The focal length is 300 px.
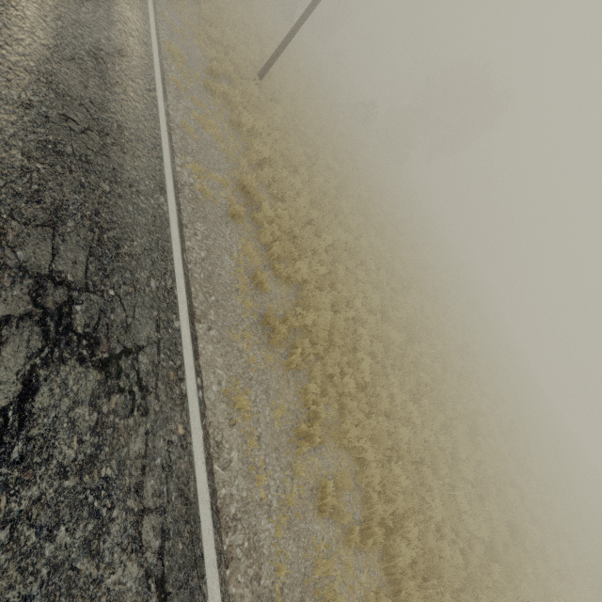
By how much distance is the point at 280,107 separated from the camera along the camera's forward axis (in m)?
14.0

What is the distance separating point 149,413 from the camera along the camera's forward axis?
3900 millimetres

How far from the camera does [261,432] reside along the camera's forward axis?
524 cm

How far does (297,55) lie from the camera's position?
2475 centimetres

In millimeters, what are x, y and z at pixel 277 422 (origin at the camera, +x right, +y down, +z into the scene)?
(-423, 2237, 5527)

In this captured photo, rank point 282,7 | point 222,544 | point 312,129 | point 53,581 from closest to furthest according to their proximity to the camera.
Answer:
point 53,581 < point 222,544 < point 312,129 < point 282,7

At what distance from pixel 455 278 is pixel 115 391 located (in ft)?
97.4

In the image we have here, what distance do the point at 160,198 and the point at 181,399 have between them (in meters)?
3.97

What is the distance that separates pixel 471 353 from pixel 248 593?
17.6 m

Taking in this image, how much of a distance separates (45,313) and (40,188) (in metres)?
1.97

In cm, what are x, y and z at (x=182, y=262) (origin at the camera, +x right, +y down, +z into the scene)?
(-221, -71, 560)

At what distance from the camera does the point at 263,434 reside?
17.2ft

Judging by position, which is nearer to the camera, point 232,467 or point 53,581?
point 53,581

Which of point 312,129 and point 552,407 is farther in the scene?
point 552,407

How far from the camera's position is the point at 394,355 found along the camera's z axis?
9977 mm

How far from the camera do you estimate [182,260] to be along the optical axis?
5.63 meters

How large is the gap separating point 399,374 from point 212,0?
64.3 ft

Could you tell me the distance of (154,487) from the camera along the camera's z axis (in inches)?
140

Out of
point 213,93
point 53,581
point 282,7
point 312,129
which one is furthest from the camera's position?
point 282,7

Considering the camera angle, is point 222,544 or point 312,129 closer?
point 222,544

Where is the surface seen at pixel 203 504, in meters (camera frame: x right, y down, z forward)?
(-1.26, 2.63, 3.88)
